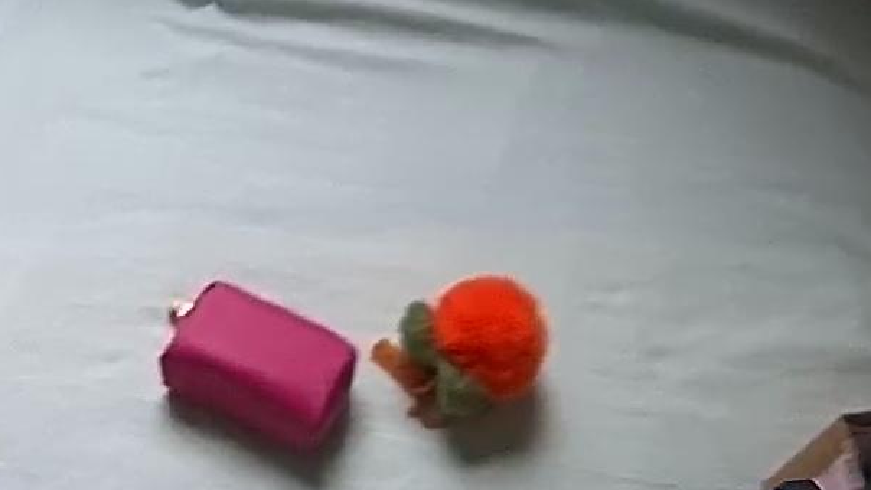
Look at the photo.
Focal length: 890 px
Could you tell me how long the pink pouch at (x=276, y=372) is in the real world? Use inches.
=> I'd put the pink pouch at (x=276, y=372) at 4.1 in.
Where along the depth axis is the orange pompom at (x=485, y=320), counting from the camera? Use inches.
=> Approximately 19.8 in.
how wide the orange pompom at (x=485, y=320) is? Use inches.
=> That'd be about 2.8 in.
